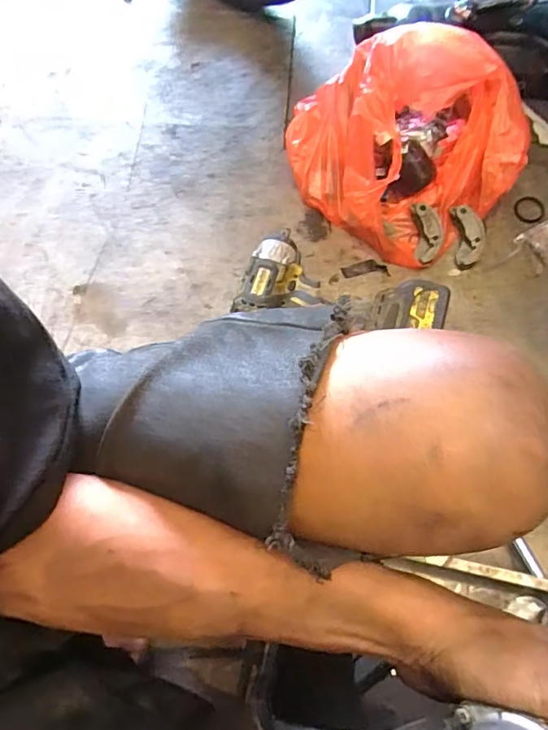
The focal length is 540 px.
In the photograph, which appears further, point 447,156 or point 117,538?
point 447,156

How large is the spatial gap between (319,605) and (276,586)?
0.024 meters

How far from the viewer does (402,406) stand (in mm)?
246

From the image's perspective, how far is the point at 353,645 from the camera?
28.0 cm

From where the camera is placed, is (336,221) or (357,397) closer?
(357,397)

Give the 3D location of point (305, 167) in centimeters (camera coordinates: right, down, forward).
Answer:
(4.5, -28.7, 78.0)

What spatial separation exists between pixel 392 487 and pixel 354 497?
1.9 centimetres

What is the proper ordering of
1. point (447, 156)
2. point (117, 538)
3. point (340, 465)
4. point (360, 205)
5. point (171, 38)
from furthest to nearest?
point (171, 38), point (447, 156), point (360, 205), point (117, 538), point (340, 465)

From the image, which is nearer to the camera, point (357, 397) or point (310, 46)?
point (357, 397)

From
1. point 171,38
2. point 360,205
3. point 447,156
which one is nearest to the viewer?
point 360,205

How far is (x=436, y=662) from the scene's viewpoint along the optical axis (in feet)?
0.856

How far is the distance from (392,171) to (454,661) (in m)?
0.582

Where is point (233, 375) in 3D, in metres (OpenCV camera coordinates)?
(-0.021, 0.006, 0.284)

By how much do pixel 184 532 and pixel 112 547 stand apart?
0.121 feet

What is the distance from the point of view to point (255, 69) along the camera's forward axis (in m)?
0.877

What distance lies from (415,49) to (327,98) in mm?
133

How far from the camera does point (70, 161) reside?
827 mm

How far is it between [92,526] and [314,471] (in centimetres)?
11.9

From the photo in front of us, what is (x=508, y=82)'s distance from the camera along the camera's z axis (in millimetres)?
735

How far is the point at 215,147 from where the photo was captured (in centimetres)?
82.9

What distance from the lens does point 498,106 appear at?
738mm

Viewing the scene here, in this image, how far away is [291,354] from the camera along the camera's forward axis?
28.3cm

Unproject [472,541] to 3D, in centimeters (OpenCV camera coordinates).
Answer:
(9.4, 8.4, 25.4)
